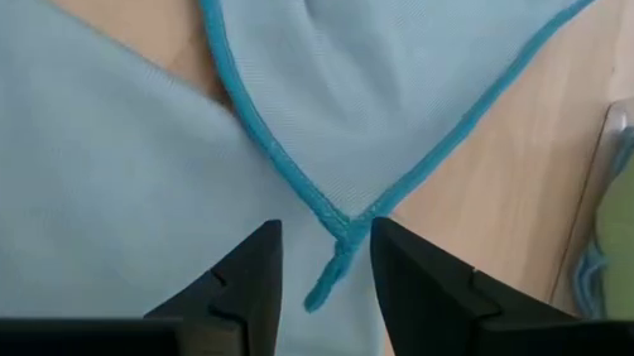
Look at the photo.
Between the point at column 574, row 100 and the point at column 159, row 235, the nearer to the camera turns out to be the point at column 159, row 235.
From the viewpoint of this photo, the point at column 442, row 167 is 205 mm away.
Of the point at column 630, row 246 and the point at column 176, row 149, the one with the larger depth is the point at column 630, row 246.
